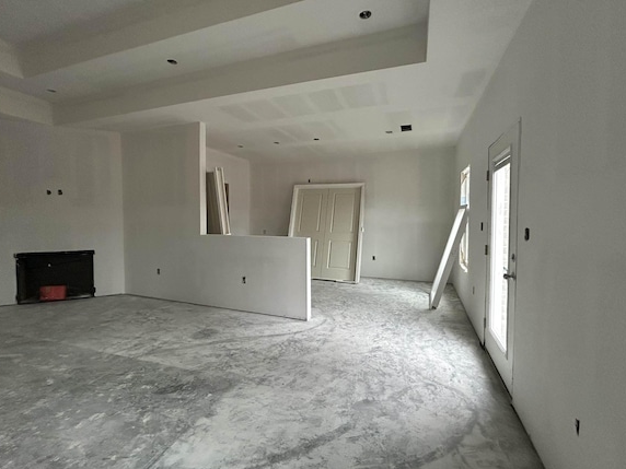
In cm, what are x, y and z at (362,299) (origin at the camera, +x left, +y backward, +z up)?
(-84, -492, -108)

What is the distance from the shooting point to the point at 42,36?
3105mm

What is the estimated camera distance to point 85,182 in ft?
16.3

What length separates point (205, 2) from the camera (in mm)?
2490

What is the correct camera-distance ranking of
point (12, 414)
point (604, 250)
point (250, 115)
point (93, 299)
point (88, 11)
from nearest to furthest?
point (604, 250), point (12, 414), point (88, 11), point (250, 115), point (93, 299)

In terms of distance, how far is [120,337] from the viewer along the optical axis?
341 centimetres

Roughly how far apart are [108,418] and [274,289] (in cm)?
234

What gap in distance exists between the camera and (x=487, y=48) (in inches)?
93.1

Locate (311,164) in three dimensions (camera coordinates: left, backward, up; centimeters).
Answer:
(4, -706, 172)

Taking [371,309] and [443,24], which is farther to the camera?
[371,309]

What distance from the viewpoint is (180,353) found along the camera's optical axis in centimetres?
298

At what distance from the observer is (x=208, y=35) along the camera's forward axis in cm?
266

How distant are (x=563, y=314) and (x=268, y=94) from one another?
3.26 metres

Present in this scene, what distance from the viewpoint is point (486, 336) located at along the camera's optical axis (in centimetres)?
292

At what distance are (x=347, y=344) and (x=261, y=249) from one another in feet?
5.99

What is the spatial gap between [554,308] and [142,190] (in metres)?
5.59

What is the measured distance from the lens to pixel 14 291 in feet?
15.3

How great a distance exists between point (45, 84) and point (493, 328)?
5915 millimetres

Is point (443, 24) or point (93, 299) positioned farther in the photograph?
point (93, 299)

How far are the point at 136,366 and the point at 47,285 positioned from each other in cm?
352

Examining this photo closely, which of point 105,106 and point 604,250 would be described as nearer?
point 604,250

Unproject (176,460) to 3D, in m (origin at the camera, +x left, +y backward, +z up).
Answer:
(0.75, -1.65, -1.25)

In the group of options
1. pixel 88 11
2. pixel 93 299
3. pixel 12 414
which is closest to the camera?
pixel 12 414
